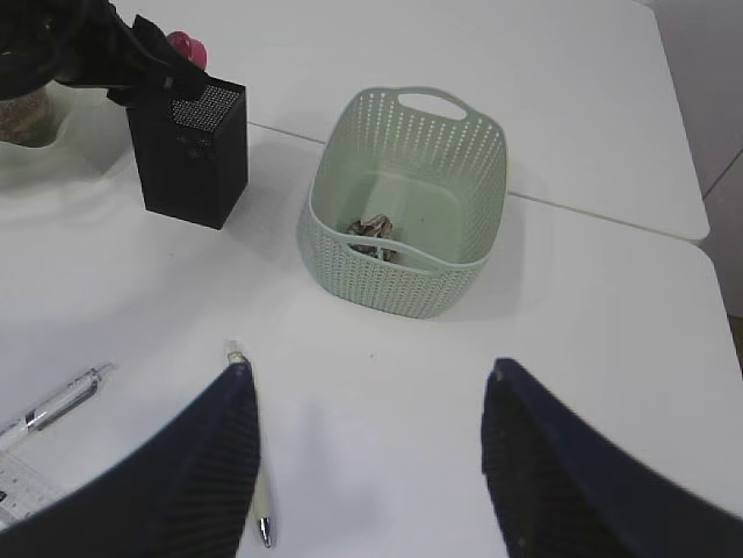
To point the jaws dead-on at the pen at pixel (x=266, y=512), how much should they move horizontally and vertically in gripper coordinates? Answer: Left by 62 mm and down by 223 mm
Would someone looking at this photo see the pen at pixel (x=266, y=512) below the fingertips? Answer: Yes
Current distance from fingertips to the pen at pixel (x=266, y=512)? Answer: Around 284 mm
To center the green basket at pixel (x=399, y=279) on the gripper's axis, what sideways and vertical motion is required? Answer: Right by 30 mm and down by 123 mm
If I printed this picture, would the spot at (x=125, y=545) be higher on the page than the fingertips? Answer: No
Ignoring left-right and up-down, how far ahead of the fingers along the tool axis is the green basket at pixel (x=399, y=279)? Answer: Around 288 mm
